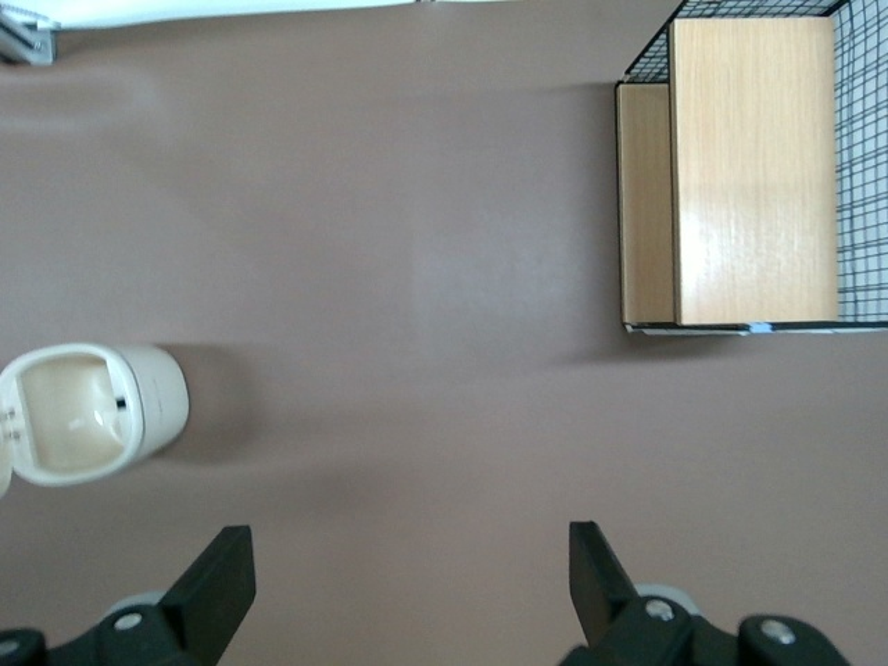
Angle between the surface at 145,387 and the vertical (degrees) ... 3°
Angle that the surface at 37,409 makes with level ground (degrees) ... 13°
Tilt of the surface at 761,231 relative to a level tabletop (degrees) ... 0°
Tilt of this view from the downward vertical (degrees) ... 2°
